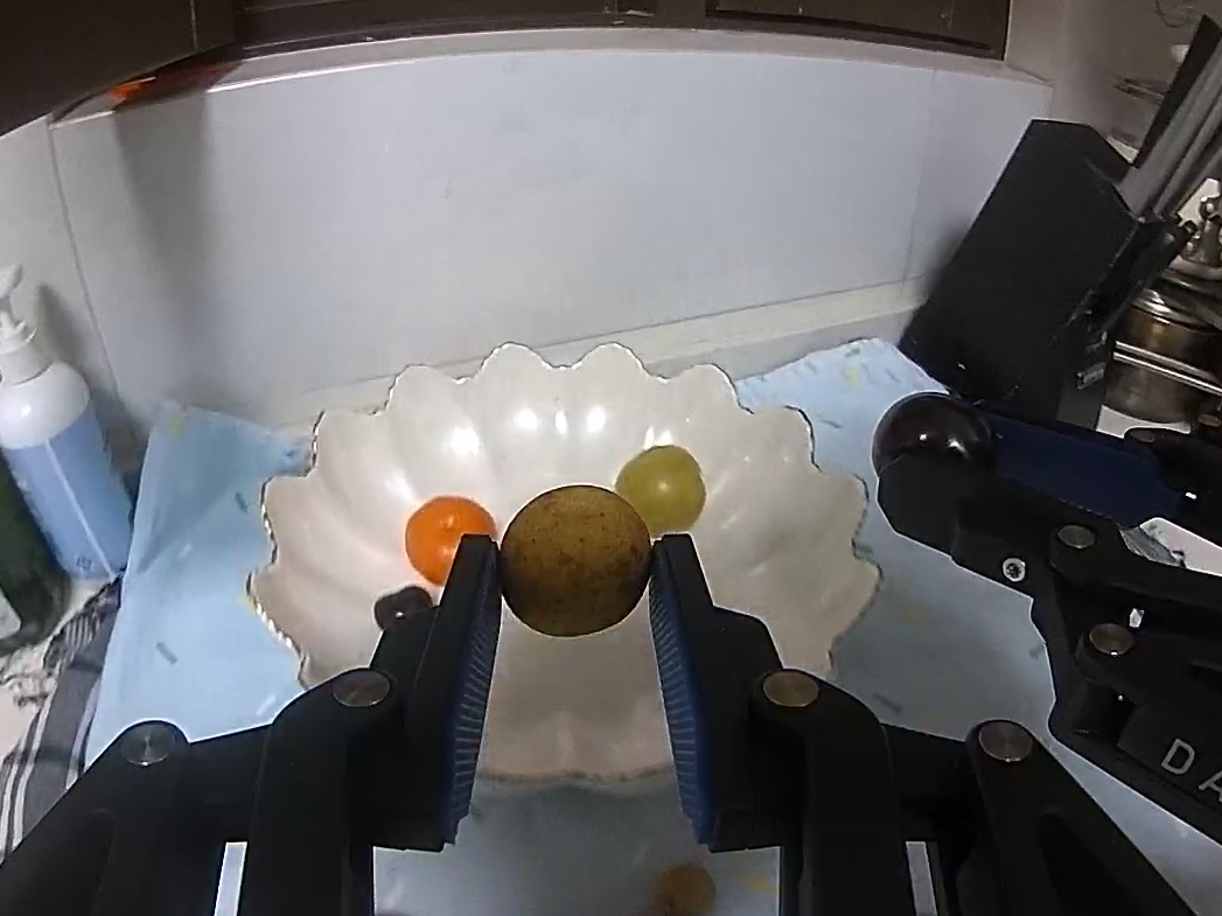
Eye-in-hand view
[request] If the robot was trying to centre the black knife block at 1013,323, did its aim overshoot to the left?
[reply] Yes.
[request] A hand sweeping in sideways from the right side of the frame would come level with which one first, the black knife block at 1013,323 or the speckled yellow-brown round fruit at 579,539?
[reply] The black knife block.
